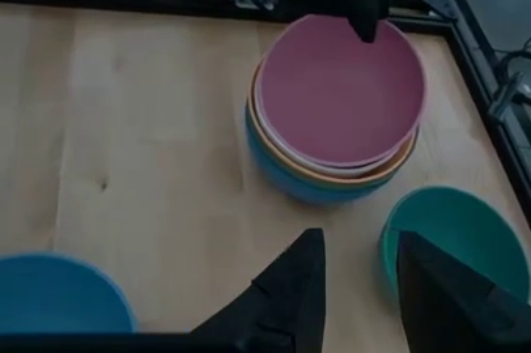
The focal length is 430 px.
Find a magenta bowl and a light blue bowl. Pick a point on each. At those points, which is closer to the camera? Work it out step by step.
Magenta bowl: at (342, 84), depth ≈ 41.5 cm
Light blue bowl: at (25, 293), depth ≈ 30.9 cm
Comparison: 30.9 < 41.5
Closer to the camera: light blue bowl
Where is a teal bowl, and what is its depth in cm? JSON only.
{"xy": [440, 212], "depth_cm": 44.5}
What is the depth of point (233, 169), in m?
0.457
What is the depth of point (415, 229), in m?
0.449
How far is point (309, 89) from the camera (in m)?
0.404
